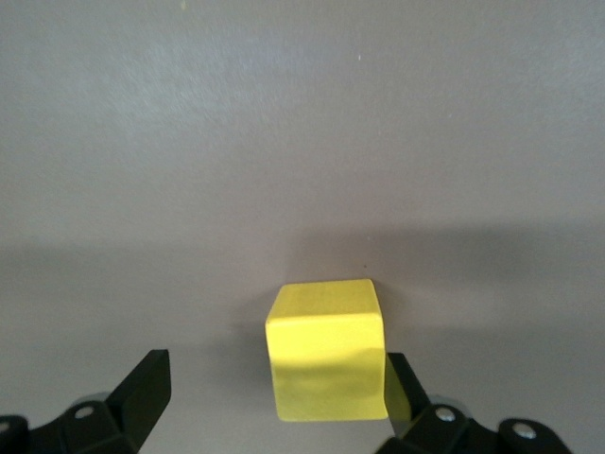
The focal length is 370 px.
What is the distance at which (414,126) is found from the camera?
17.9 cm

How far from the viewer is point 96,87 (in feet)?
0.628

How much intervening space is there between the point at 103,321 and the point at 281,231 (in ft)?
0.393

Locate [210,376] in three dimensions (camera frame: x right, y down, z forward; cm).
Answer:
(-5.5, 8.6, 21.2)

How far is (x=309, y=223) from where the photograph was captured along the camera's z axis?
0.631ft

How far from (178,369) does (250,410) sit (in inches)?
1.92

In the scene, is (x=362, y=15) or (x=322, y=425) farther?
(x=322, y=425)

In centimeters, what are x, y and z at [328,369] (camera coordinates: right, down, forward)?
(1.0, 5.7, 14.9)

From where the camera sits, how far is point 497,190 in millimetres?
180

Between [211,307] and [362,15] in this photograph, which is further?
[211,307]

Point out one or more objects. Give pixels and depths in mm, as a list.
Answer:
- yellow block (329, 364): 149 mm

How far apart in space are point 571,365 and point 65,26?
1.043 feet

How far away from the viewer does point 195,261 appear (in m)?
0.202

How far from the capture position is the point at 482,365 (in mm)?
195

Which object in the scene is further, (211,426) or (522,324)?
(211,426)

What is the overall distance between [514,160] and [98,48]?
0.218 meters

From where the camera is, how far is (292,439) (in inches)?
8.42

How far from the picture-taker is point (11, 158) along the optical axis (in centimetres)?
20.3
